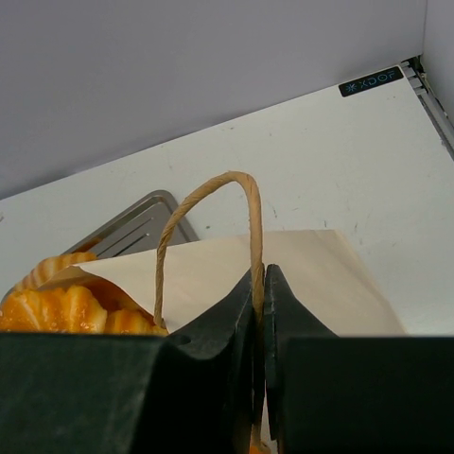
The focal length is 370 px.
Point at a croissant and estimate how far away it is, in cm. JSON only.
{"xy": [51, 265], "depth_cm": 58.3}
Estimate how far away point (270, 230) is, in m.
0.567
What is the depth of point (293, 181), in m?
0.601
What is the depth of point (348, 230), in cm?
53.8
